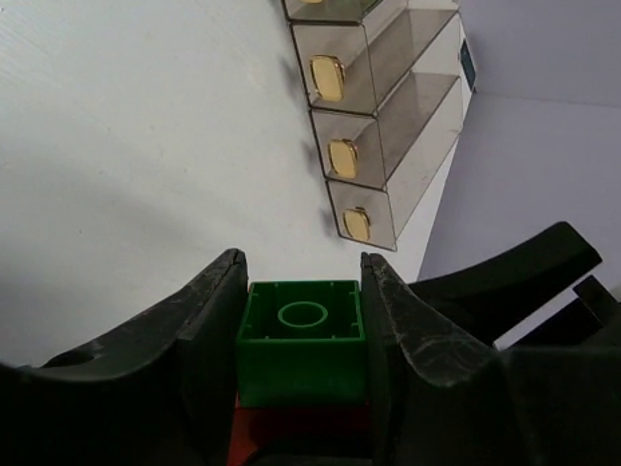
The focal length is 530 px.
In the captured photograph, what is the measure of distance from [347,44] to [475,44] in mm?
485

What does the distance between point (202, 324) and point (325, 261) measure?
456 millimetres

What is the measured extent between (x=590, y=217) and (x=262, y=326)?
2.551 feet

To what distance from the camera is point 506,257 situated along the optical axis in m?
0.191

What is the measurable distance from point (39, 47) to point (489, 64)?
0.737 metres

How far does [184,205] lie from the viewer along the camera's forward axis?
1.174ft

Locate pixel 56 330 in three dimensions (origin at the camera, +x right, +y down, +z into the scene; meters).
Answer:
(-0.141, 0.054, 0.298)

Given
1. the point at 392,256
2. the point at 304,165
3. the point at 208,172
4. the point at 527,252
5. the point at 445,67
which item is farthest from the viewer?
the point at 392,256

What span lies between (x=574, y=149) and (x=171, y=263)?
711mm

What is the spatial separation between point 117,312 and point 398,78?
302 millimetres

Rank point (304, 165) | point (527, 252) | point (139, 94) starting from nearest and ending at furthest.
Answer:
1. point (527, 252)
2. point (139, 94)
3. point (304, 165)

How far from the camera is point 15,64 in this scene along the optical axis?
244 mm

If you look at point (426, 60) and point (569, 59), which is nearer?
point (426, 60)

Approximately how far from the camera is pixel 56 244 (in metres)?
0.285

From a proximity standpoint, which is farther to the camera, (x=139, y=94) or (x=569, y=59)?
(x=569, y=59)

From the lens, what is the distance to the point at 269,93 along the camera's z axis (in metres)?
0.408

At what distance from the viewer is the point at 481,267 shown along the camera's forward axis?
19.1cm

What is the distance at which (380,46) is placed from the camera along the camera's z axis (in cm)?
52.1

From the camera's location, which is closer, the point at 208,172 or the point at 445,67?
the point at 208,172

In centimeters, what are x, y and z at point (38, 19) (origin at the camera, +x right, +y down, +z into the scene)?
(-13.0, -10.2, 24.7)

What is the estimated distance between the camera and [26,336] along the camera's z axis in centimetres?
28.3

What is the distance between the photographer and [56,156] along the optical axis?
273 mm

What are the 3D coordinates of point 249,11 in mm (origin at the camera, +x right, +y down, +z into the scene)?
(-43, -158, 367)
